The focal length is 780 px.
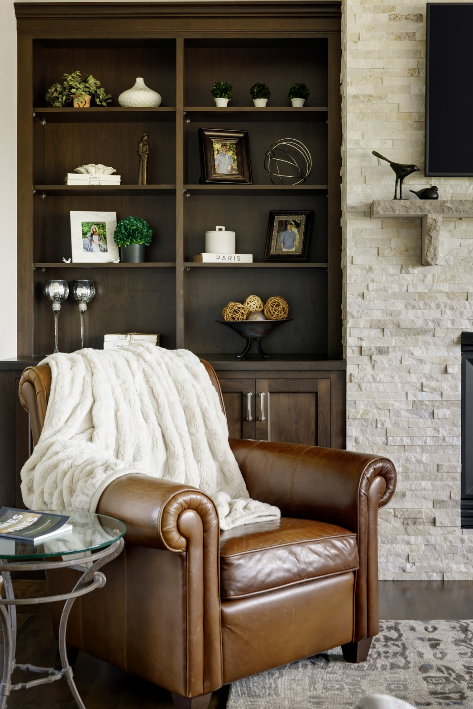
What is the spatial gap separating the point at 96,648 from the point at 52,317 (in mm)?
1910

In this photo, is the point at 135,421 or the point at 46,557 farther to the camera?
the point at 135,421

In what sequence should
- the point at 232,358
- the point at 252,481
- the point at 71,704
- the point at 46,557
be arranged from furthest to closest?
the point at 232,358 → the point at 252,481 → the point at 71,704 → the point at 46,557

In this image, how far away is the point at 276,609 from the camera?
2.26 m

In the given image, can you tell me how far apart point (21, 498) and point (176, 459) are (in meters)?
1.04

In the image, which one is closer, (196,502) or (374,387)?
(196,502)

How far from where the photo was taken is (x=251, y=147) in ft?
12.6

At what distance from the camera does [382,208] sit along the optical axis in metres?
3.11

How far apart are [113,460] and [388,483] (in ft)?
2.90

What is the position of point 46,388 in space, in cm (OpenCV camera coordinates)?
(-61, 11, 257)

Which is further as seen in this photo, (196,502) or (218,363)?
(218,363)

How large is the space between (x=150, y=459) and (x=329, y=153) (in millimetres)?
1691

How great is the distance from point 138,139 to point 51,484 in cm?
212

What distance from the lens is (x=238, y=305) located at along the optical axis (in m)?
3.56

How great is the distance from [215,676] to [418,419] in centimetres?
151

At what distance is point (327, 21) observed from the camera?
11.4 ft

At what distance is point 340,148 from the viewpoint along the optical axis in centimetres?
351

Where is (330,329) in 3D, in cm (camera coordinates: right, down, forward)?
(43, -11, 352)

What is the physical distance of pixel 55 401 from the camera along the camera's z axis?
2539 millimetres

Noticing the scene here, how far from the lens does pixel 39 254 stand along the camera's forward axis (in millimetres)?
3770

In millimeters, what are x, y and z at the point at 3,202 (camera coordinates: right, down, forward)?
(-1026, -673, 3482)

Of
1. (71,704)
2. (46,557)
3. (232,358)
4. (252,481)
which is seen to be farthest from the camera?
(232,358)

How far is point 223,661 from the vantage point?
218 cm
